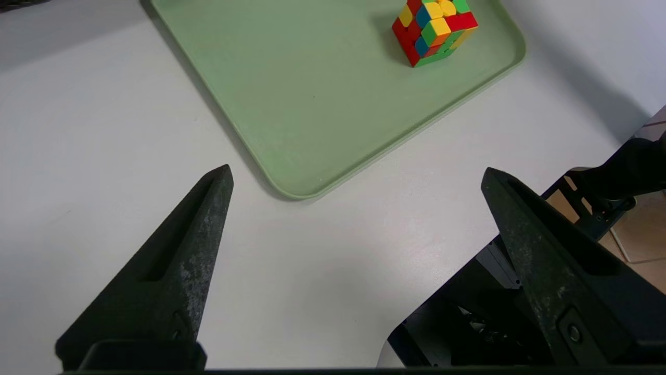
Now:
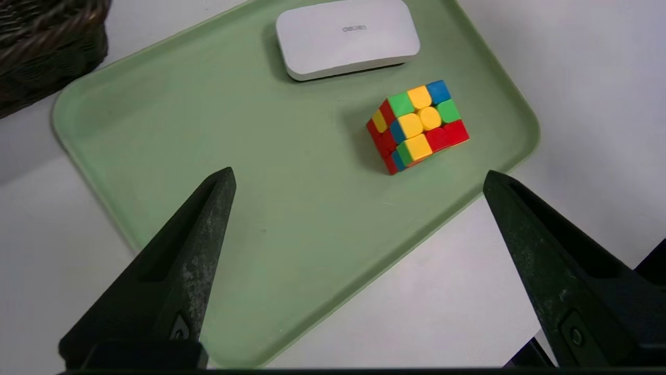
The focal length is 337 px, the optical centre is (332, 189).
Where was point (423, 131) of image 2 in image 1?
[443, 16]
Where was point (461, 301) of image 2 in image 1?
[471, 170]
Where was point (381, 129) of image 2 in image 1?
[406, 23]
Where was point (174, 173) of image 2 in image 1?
[240, 42]
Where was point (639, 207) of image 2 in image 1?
[606, 118]
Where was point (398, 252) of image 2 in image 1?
[420, 126]
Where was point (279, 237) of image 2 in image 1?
[325, 101]
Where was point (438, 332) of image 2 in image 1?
[454, 192]
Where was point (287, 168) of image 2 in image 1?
[331, 51]
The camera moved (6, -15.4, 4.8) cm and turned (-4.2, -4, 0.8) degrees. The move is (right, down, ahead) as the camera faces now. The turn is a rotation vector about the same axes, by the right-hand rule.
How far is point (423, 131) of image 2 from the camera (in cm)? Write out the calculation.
Match in image 1: (443, 16)
Lens distortion: small
Without the rotation = (443, 16) rotated by (4.2, 4, -0.8) degrees = (472, -24)
Shift in y = -24 - 131 = -155 px
Pixels from centre = -24 - 189 = -213 px
Depth = (focal length × move down - pixels from centre × move ahead) / shift = (337 × (-15.4) - (-213) × 4.8) / (-155) = (-5189.8 - (-1022.4)) / (-155) = -4167.4 / (-155) = 26.9 cm
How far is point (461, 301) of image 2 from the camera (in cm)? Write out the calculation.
Match in image 1: (471, 170)
Lens distortion: small
Without the rotation = (471, 170) rotated by (4.2, 4, -0.8) degrees = (500, 142)
Shift in y = 142 - 301 = -159 px
Pixels from centre = 142 - 189 = -47 px
Depth = (focal length × move down - pixels from centre × move ahead) / shift = (337 × (-15.4) - (-47) × 4.8) / (-159) = (-5189.8 - (-225.6)) / (-159) = -4964.2 / (-159) = 31.2 cm
